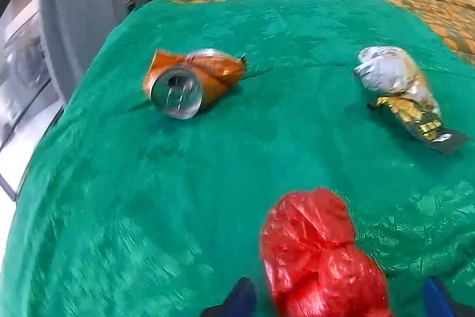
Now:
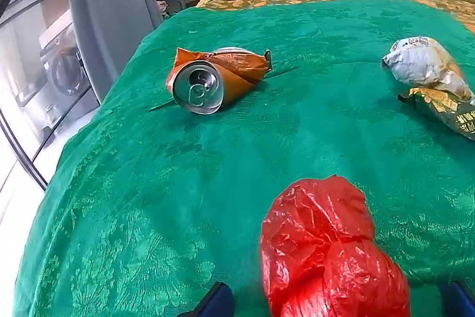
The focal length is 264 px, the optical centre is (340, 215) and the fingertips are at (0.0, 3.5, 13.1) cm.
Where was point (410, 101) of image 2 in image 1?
[378, 109]
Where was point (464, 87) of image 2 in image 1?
[428, 97]
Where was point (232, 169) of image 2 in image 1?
[217, 175]
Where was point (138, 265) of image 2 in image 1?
[134, 273]
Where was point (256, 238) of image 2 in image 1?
[250, 244]
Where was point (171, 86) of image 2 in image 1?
[149, 89]
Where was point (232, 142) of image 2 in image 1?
[214, 148]
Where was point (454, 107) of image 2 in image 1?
[418, 116]
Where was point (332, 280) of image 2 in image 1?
[325, 282]
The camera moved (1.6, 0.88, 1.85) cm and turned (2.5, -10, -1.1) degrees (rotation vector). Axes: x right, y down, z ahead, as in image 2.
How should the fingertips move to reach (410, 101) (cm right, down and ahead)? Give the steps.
Match in image 1: (378, 109)
Lens distortion: too large to triangulate
Depth by eye ≈ 18.9 cm
Right of the camera ≈ 5.6 cm
Down from the camera ≈ -9.0 cm
From the fingertips = (right, down, depth) - fingertips = (5.6, -9.0, 18.9) - (0.0, 3.5, 13.1) = (5.6, -12.5, 5.8) cm
Between the fingers? no
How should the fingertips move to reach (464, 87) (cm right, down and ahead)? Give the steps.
Match in image 1: (428, 97)
Lens distortion: too large to triangulate
Depth by eye ≈ 17.8 cm
Right of the camera ≈ 10.0 cm
Down from the camera ≈ -10.3 cm
From the fingertips = (right, down, depth) - fingertips = (10.0, -10.3, 17.8) - (0.0, 3.5, 13.1) = (10.0, -13.8, 4.7) cm
Between the fingers? no
